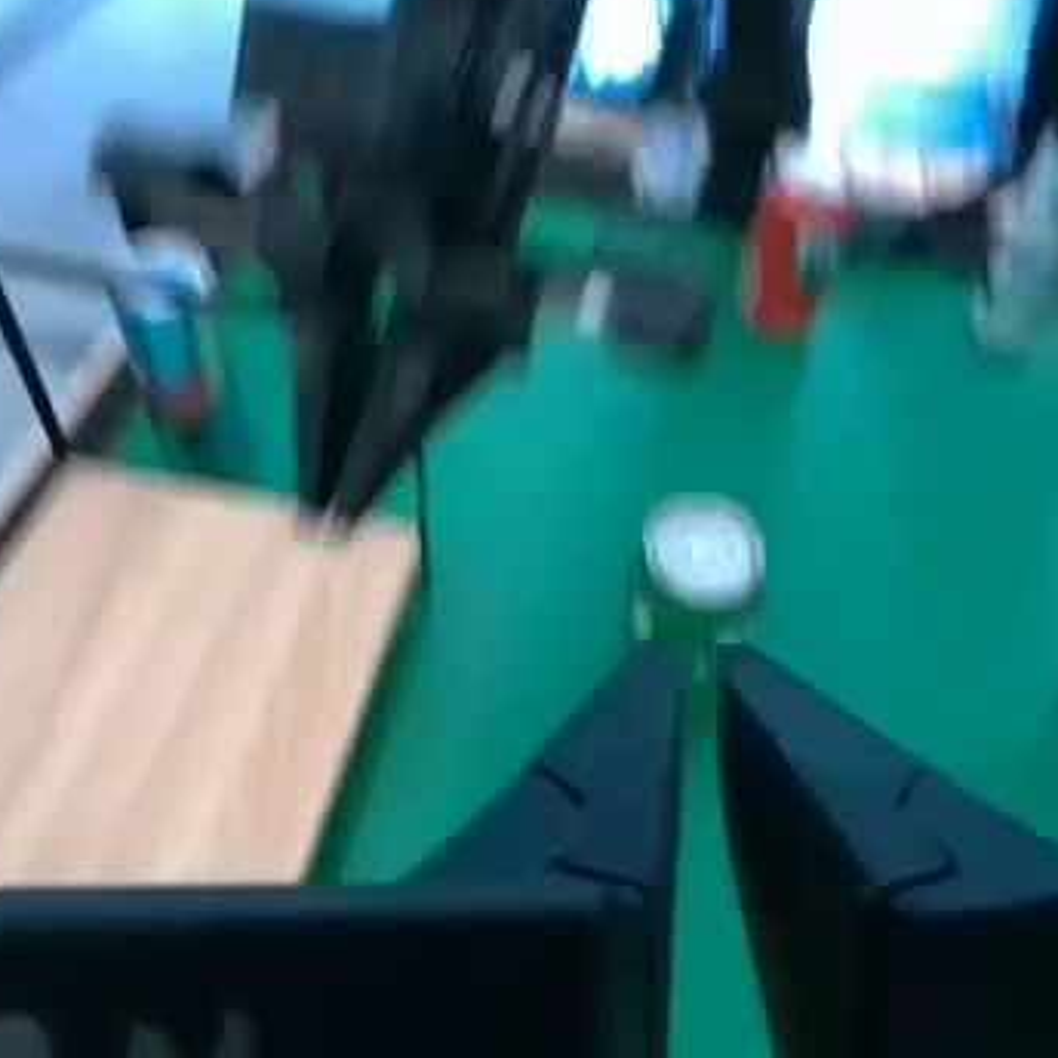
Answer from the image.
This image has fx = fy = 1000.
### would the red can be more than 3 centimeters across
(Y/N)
Y.

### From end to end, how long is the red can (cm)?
12

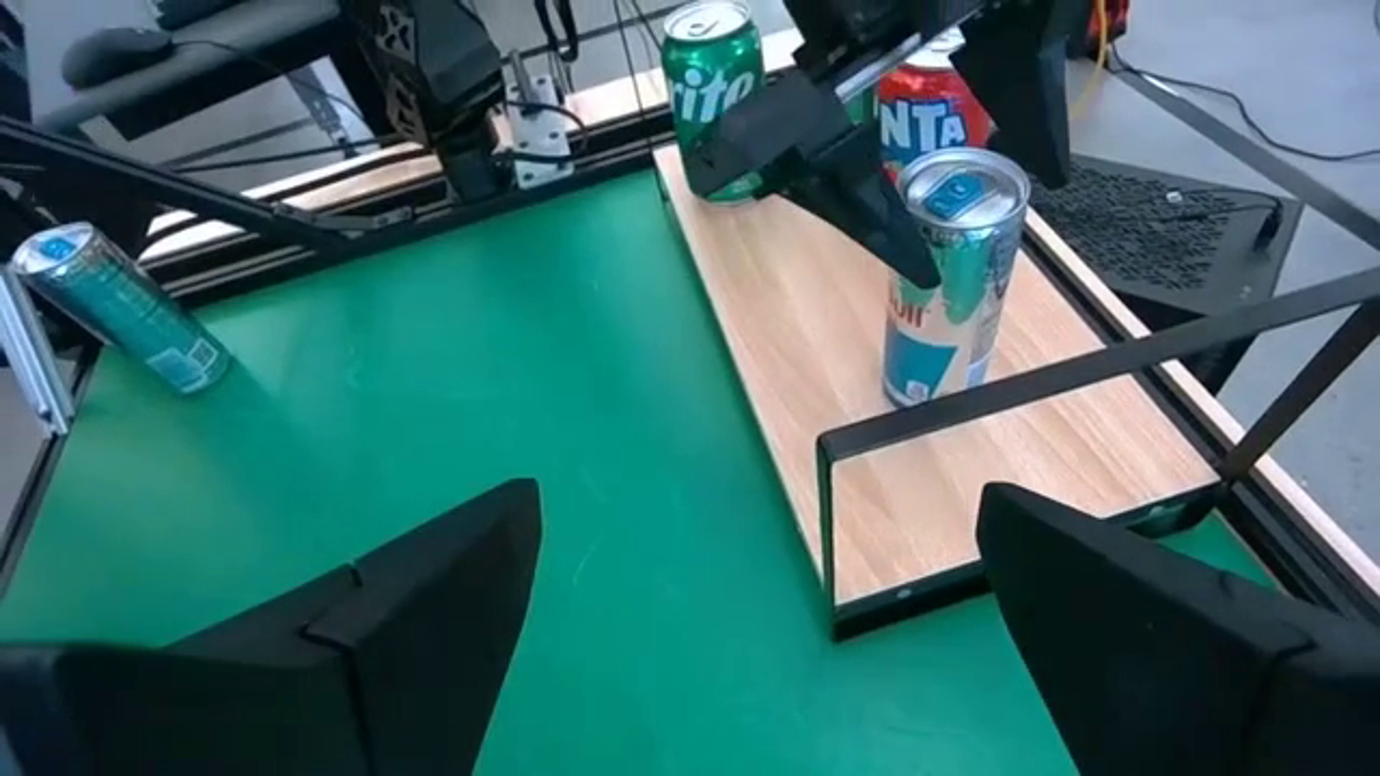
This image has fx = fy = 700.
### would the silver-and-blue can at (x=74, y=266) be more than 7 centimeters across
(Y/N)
N.

